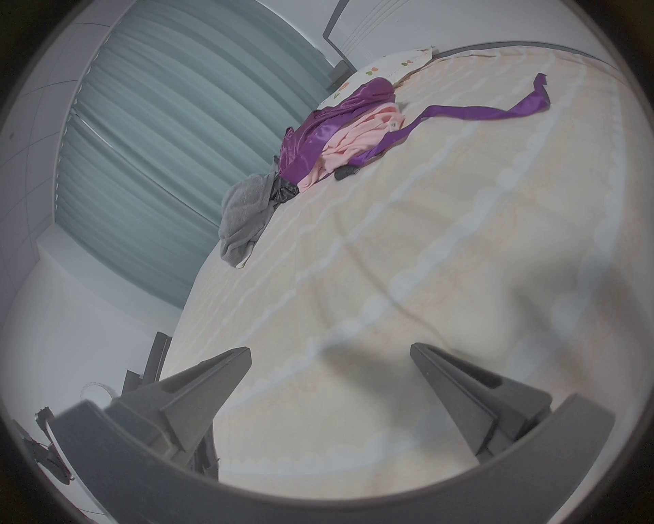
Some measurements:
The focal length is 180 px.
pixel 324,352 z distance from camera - 12.2 centimeters.
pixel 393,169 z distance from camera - 17.9 centimeters.
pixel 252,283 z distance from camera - 28.4 centimeters.
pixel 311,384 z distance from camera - 11.3 centimeters.
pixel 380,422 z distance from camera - 7.2 centimeters.
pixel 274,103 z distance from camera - 101.4 centimeters.
